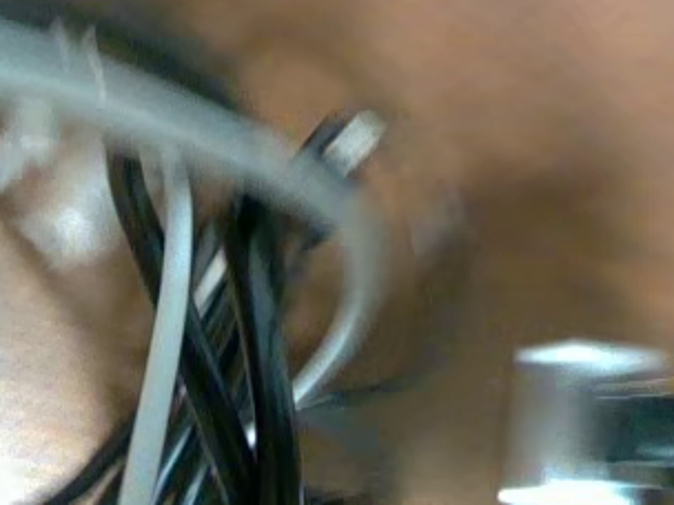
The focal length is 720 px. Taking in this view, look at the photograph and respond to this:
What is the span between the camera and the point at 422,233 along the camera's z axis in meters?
0.256

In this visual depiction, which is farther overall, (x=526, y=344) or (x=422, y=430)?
(x=526, y=344)

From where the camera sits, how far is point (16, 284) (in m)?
0.192

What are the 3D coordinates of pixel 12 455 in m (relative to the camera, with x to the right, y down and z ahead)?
(-0.092, 0.057, 0.194)

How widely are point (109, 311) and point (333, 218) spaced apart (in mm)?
78

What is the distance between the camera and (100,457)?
0.206m

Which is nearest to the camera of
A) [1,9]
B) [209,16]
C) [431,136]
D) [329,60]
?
[1,9]

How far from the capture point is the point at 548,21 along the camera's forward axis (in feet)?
0.905

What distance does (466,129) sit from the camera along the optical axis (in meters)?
0.262

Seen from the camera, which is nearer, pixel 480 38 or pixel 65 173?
pixel 65 173

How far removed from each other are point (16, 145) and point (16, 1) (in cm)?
3.7

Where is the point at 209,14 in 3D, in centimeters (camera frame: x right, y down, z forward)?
(-3.8, -7.0, 21.3)

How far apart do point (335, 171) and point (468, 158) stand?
0.057 metres

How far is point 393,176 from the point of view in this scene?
24.8 cm

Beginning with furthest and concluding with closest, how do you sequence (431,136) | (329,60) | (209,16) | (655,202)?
(655,202) → (431,136) → (329,60) → (209,16)

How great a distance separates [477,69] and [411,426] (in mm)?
129

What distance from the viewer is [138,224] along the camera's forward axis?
207mm

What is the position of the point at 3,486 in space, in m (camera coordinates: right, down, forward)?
(-0.095, 0.066, 0.193)

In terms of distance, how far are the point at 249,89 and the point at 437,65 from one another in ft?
0.232

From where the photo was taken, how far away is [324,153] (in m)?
0.232

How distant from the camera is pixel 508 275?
0.910ft

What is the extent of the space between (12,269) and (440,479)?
0.171 meters
